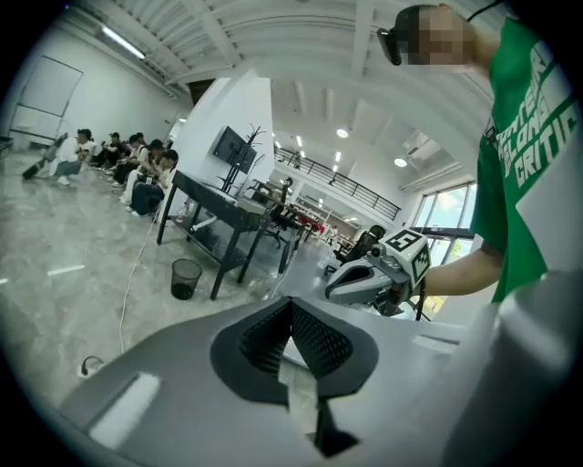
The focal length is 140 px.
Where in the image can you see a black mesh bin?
(185, 277)

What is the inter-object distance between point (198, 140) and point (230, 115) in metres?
1.35

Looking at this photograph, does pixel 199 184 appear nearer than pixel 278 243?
Yes

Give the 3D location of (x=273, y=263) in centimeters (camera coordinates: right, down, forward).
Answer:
(-21.8, 41.7, 174.6)

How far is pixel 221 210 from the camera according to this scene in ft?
3.11

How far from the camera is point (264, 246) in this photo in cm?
212.6

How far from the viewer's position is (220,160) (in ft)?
8.76

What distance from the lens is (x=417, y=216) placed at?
464.4cm

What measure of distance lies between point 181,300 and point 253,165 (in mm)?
3686

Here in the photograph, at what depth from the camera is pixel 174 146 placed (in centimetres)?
163.5

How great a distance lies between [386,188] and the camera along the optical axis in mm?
5917

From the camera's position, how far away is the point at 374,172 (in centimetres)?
588.8

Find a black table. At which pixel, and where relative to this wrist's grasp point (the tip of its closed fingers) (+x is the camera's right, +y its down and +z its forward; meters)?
(228,213), offset (-0.457, -0.177, 0.827)

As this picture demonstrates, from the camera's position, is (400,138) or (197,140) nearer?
(197,140)

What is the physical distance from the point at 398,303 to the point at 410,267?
2.76 inches

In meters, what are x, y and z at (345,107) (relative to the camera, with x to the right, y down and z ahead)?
(2.083, -4.685, 3.935)

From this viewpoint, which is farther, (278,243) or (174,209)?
(278,243)

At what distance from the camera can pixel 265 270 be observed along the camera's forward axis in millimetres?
1469

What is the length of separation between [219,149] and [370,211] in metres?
6.41
